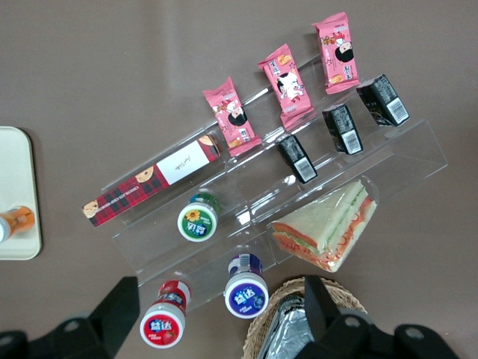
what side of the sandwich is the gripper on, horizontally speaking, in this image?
left
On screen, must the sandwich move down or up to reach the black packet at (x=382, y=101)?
up
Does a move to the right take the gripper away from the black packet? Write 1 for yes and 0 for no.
0
